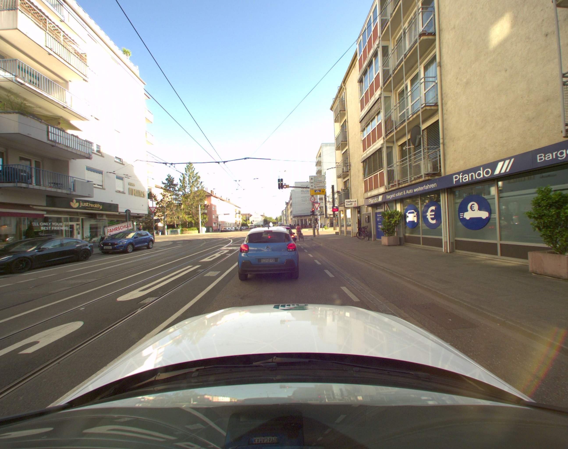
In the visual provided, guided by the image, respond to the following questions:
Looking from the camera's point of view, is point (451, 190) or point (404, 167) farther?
point (404, 167)

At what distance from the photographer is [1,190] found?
11472 millimetres

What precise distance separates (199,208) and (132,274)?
5669cm

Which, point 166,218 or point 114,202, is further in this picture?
point 166,218

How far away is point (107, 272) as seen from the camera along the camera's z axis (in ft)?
25.5

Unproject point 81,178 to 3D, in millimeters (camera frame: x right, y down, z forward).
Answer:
(-15746, -3389, 16234)

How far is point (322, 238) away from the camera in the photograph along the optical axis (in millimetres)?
19126

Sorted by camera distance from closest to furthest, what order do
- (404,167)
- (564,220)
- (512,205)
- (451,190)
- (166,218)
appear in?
(564,220), (512,205), (451,190), (404,167), (166,218)

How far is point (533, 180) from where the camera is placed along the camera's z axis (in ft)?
25.1

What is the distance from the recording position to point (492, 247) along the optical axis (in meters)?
6.64

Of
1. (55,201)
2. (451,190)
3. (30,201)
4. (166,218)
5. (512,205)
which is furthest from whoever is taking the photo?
(166,218)

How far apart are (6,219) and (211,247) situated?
11.3 metres

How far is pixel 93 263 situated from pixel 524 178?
18599 mm

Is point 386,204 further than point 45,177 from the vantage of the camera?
No

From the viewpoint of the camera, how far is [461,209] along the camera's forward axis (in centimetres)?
773

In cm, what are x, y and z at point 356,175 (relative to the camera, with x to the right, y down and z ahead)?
(566, -392, 1762)

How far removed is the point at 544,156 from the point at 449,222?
3668 millimetres

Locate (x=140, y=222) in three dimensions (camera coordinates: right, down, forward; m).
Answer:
(-39.59, -0.08, 57.06)

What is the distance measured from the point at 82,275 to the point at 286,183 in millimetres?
18434

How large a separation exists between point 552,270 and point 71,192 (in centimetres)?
2192

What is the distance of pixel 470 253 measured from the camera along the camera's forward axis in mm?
7412

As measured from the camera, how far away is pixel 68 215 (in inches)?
619

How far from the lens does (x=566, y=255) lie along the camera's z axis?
429 centimetres
